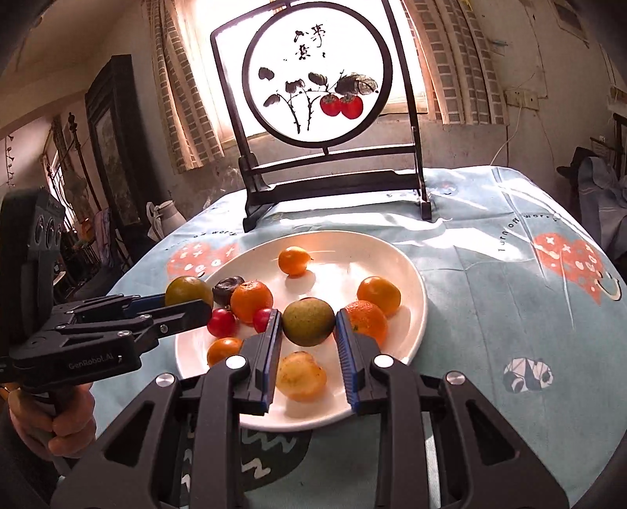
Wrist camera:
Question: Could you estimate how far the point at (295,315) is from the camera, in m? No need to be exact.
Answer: 0.11

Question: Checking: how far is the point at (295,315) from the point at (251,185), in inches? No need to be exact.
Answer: 17

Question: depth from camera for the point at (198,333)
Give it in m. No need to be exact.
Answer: 0.24

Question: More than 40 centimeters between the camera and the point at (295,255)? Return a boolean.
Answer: false

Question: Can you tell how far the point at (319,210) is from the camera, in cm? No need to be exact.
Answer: 46

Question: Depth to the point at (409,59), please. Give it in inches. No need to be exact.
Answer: 26

